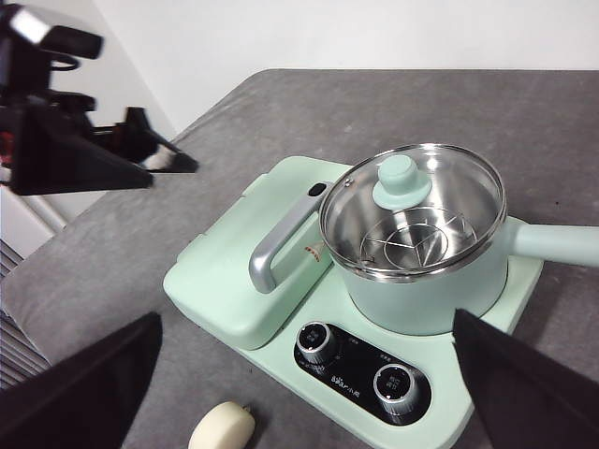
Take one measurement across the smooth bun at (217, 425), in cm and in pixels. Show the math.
Physical size ≈ 5.6 cm
Edge pixels: (197, 425), (255, 425)
Size in pixels = 255 - 197 = 58 px
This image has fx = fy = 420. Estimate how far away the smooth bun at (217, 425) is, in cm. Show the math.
Distance = focal length × physical size / size in pixels = 420 × 5.6 / 58 = 40.6 cm
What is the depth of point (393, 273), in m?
0.320
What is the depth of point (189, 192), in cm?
78.3
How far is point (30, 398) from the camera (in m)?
0.077
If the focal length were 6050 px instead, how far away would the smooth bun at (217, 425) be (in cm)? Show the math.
Distance = focal length × physical size / size in pixels = 6050 × 5.6 / 58 = 584.1 cm
